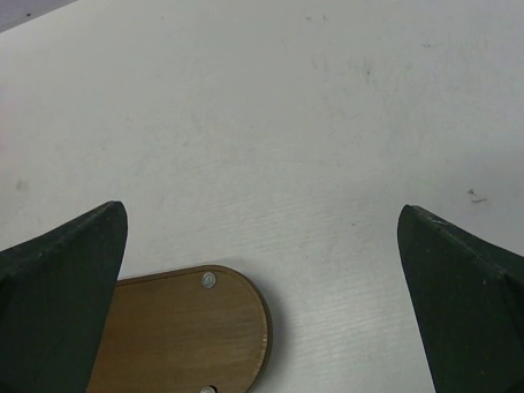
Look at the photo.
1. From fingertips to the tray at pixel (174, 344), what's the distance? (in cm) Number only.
22.4
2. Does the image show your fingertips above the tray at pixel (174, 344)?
yes
